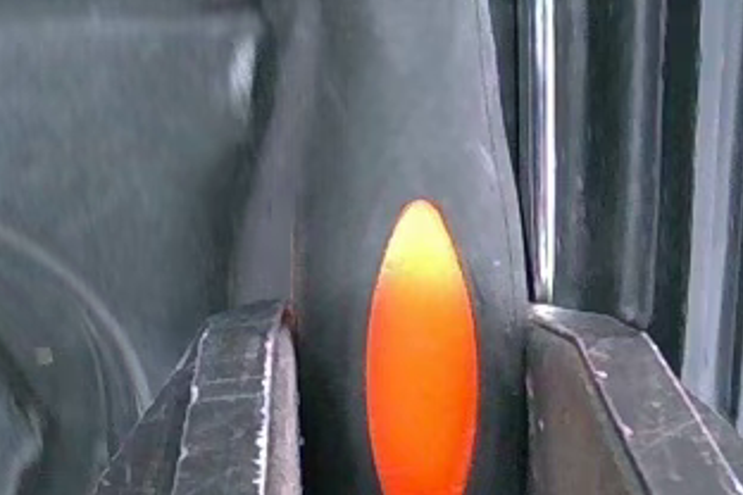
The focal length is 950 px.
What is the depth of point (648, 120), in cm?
12.9
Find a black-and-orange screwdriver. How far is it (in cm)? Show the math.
Position in the image: (408, 243)
Edges: (308, 174), (513, 174)
Size in the image = 513 - 308 = 205 px
Actual size ~ 1.9 cm
Depth = focal length * actual size / size in the image = 950 * 1.9 / 205 = 8.8 cm
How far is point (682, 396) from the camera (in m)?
0.074
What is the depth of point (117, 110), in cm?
10.2
